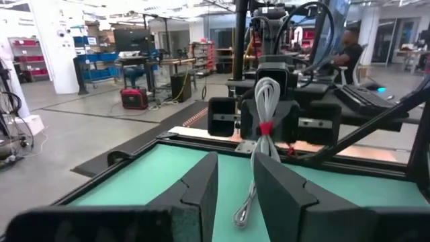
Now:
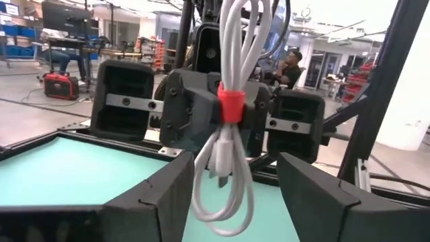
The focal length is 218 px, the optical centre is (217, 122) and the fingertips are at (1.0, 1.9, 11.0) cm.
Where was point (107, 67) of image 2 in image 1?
[213, 101]
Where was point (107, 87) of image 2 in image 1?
[213, 111]
